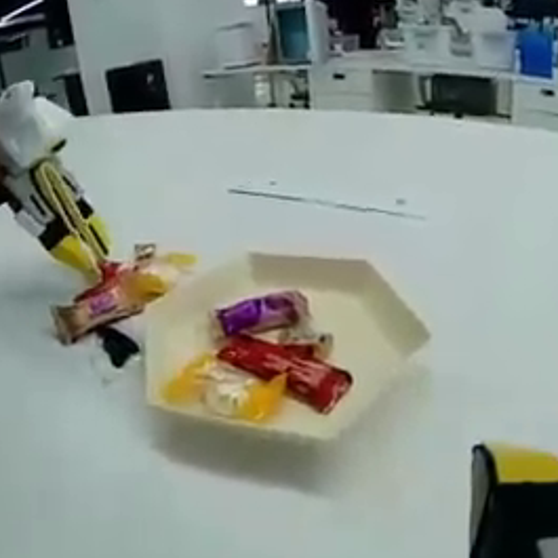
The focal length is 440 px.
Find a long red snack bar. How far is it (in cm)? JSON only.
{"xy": [319, 382], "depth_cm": 28.2}
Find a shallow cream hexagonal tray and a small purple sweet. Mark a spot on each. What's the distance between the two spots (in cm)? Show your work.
Shallow cream hexagonal tray: pixel (380, 333), depth ~ 33.3 cm
Small purple sweet: pixel (266, 312), depth ~ 35.2 cm
Offset in the image plane ~ 9.1 cm
Depth offset = 35.2 - 33.3 = 1.9 cm
Straight-line distance = sqrt(offset in the image plane**2 + depth offset**2) = sqrt(9.1**2 + 1.9**2) = 9.3 cm
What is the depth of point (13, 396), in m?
0.33
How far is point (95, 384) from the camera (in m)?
0.33
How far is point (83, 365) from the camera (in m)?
0.36
